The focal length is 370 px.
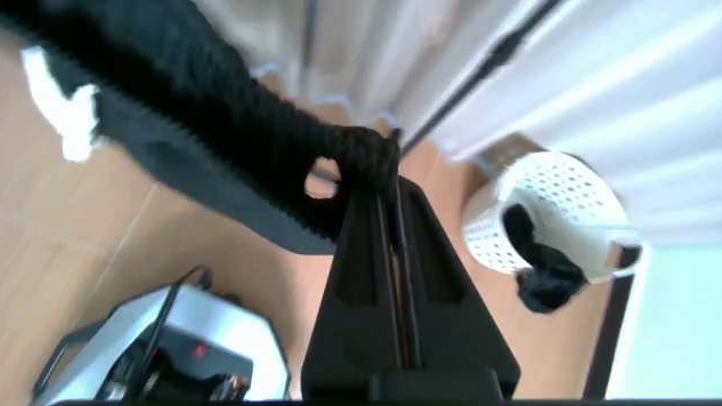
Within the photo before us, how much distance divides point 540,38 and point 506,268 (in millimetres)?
698

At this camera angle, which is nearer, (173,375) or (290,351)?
(173,375)

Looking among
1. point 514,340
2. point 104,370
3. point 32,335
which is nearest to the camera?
point 104,370

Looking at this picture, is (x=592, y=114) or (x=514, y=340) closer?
(x=592, y=114)

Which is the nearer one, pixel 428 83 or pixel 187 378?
pixel 187 378

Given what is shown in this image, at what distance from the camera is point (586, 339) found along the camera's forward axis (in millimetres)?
1399

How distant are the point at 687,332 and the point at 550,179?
0.61m

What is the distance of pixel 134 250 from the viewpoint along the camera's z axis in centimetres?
114.1

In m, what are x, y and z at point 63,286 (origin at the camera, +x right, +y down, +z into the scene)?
(-0.881, 0.248, 1.080)

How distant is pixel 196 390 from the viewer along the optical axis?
2.974 ft

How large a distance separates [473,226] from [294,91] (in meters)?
0.78

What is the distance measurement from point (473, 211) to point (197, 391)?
3.159ft

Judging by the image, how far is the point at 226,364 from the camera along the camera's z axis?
2.998 feet

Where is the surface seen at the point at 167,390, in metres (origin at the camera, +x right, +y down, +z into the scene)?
(-0.476, 0.461, 0.899)

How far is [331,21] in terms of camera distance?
908 millimetres

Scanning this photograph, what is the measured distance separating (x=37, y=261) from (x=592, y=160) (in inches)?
65.72

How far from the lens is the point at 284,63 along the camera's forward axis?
1199mm

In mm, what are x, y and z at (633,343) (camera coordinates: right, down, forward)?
(937, 485, 1273)

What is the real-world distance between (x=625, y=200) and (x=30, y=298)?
5.968ft

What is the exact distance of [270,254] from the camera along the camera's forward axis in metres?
1.23

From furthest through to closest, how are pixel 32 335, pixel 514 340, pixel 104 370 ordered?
pixel 514 340 > pixel 32 335 > pixel 104 370

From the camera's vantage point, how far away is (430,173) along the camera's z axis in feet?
4.56

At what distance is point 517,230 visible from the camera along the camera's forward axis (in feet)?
4.48
